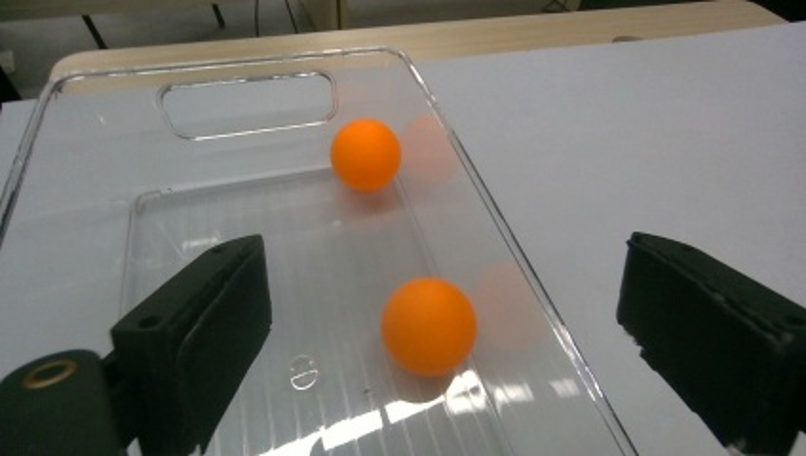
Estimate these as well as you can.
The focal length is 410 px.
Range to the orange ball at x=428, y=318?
16.3 cm
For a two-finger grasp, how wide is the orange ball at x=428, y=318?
3.8 cm
